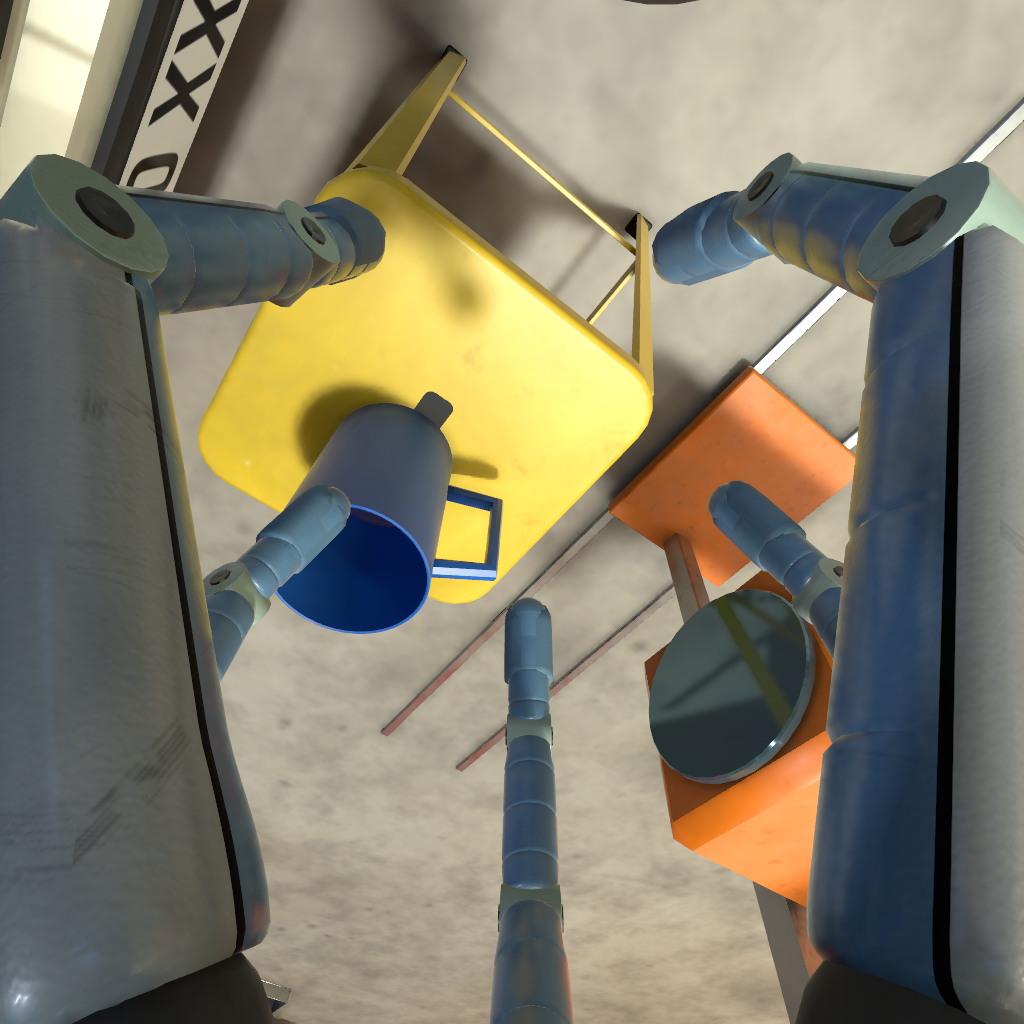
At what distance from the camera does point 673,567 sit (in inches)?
46.55

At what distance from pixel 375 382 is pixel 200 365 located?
84.7 cm

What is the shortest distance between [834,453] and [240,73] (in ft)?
3.644

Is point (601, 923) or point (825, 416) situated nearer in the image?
point (825, 416)

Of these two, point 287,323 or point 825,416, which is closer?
point 287,323

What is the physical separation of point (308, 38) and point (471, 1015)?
11.075 feet

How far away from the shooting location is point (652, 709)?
68.9 cm

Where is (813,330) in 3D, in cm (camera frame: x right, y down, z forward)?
(50.7, -30.5, 107.7)

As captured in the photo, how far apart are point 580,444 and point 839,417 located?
875 mm

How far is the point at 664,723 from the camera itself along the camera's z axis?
26.07 inches

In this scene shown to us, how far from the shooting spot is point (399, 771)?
1.803 meters

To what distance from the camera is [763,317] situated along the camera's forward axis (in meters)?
1.068

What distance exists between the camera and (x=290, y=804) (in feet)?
6.279

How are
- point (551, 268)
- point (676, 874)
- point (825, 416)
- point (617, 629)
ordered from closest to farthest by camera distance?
point (551, 268), point (825, 416), point (617, 629), point (676, 874)

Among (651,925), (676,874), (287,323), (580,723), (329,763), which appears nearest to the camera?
(287,323)

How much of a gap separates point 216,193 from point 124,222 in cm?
112.0

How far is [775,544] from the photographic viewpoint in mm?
161

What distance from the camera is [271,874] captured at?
2.148 metres

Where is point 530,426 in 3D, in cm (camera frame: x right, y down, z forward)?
(1.4, -6.4, 47.8)

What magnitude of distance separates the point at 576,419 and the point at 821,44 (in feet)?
2.553

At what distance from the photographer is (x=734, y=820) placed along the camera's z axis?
56.5 cm

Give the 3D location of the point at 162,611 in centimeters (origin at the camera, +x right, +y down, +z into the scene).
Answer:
(-2.5, 0.7, 4.6)

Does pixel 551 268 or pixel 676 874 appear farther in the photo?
pixel 676 874
